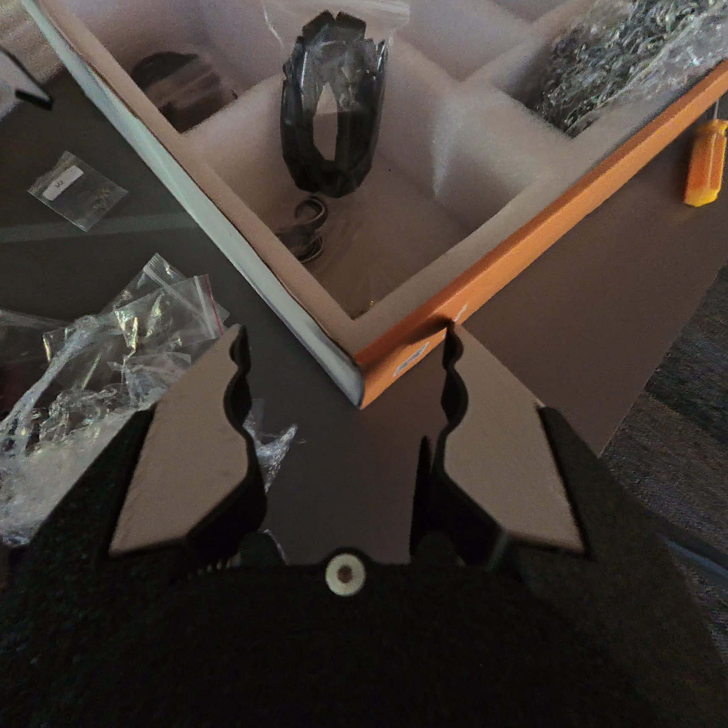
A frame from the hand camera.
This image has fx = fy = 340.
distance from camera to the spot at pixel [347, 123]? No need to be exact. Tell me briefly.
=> Around 17 cm.
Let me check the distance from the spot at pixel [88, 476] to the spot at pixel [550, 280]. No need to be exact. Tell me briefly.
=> I get 25 cm.
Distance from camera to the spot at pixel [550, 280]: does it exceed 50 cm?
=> no
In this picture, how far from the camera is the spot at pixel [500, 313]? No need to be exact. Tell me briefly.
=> It's 22 cm away.
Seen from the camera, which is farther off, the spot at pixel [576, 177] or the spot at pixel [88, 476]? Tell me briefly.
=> It's the spot at pixel [576, 177].
